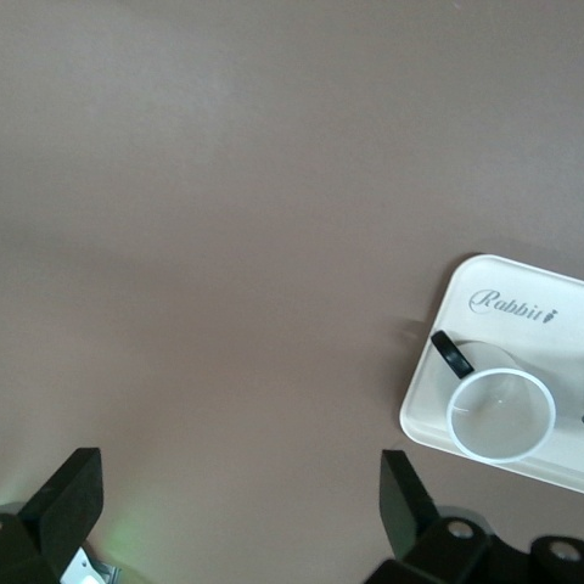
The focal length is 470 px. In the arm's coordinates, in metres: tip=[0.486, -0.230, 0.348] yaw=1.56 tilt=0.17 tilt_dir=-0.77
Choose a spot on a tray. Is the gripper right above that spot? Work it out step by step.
Tray: at (560, 323)
Going straight down, the gripper lands at: (299, 285)
Offset right in the image ≈ 0.270 m
Offset up in the image ≈ -0.039 m
Image right, in the arm's axes = (cos(yaw), sin(yaw)) = (cos(1.56), sin(1.56)) = (0.011, 1.000)
Image up, in the arm's axes = (-sin(yaw), cos(yaw)) = (-1.000, 0.011)
Move = offset right × image right + offset up × image up = 0.270 × (0.011, 1.000) + (-0.039) × (-1.000, 0.011) = (0.042, 0.270) m
New position = tip + move = (0.486, -0.230) + (0.042, 0.270) = (0.528, 0.040) m
Distance to move = √(0.042² + 0.270²) = 0.273 m
Lined up (within 0.02 m)? 0.273 ≥ 0.02, so no
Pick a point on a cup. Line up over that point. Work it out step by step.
Cup: at (500, 414)
Going straight down, the gripper lands at: (299, 285)
Offset right in the image ≈ 0.211 m
Offset up in the image ≈ -0.133 m
Image right, in the arm's axes = (cos(yaw), sin(yaw)) = (cos(1.56), sin(1.56)) = (0.011, 1.000)
Image up, in the arm's axes = (-sin(yaw), cos(yaw)) = (-1.000, 0.011)
Move = offset right × image right + offset up × image up = 0.211 × (0.011, 1.000) + (-0.133) × (-1.000, 0.011) = (0.135, 0.210) m
New position = tip + move = (0.486, -0.230) + (0.135, 0.210) = (0.621, -0.020) m
Distance to move = √(0.135² + 0.210²) = 0.250 m
Lined up to begin with (within 0.02 m)? 0.250 ≥ 0.02, so no
